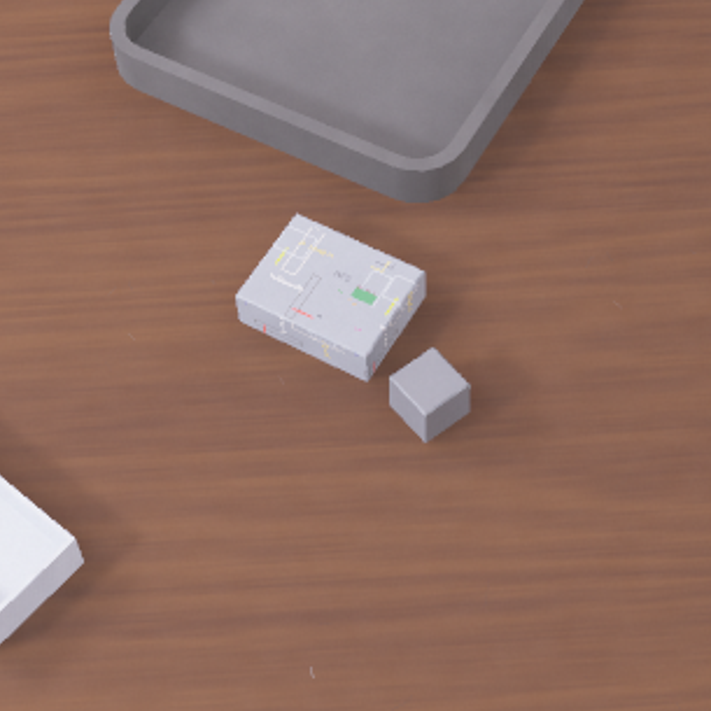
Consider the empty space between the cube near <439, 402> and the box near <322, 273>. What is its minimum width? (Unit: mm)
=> Approx. 15 millimeters
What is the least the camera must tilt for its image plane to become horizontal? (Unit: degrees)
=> Approx. 32 deg
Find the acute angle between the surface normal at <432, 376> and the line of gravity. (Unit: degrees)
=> Approx. 0 deg
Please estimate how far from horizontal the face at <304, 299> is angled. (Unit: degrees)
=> Approx. 0 deg
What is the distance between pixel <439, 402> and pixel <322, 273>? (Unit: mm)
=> Approx. 80 millimeters
